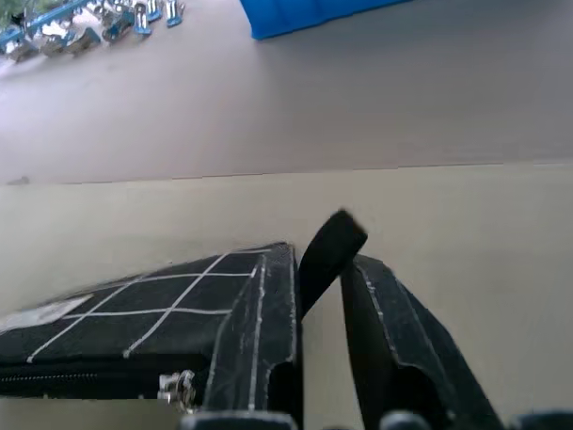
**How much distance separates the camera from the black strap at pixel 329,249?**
0.087 metres

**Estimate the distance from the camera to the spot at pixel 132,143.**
0.335 metres

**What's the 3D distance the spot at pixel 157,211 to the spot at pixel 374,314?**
0.229 metres

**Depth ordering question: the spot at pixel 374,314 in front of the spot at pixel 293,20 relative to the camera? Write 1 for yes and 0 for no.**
1

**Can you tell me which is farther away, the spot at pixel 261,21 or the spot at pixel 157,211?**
the spot at pixel 261,21

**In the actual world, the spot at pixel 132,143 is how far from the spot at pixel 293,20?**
0.183 metres

